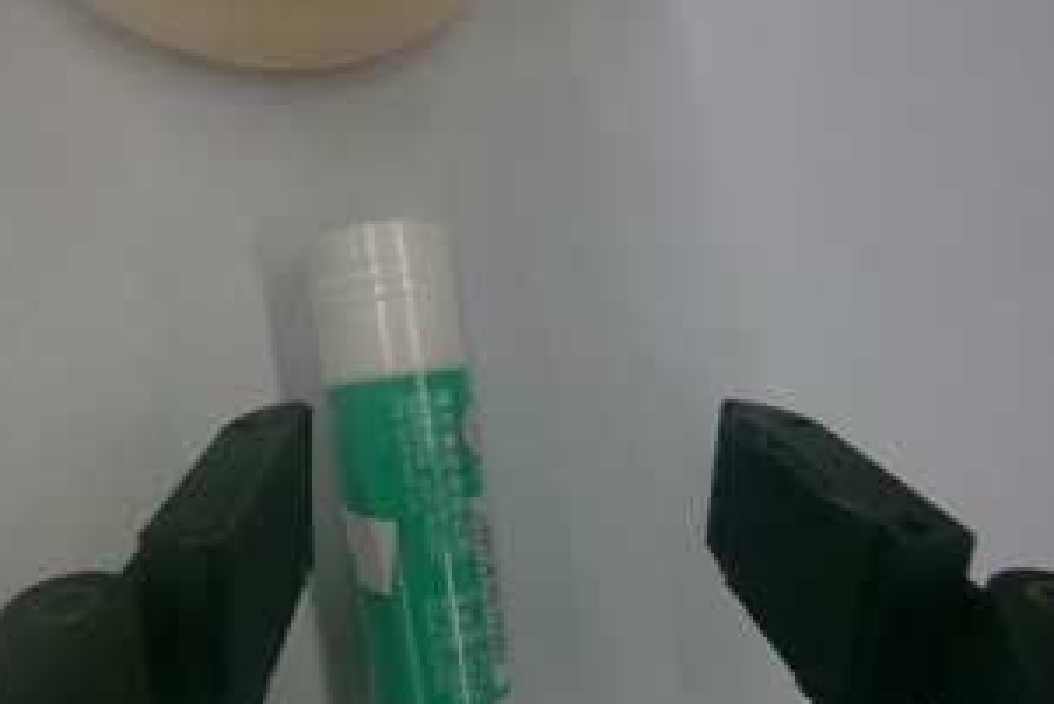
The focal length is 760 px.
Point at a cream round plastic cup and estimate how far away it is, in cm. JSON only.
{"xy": [281, 33], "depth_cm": 12.7}
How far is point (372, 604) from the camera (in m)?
0.127
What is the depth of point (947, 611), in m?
0.068
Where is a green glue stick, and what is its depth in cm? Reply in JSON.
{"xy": [390, 334], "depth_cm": 12.5}
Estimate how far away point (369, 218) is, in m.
0.148
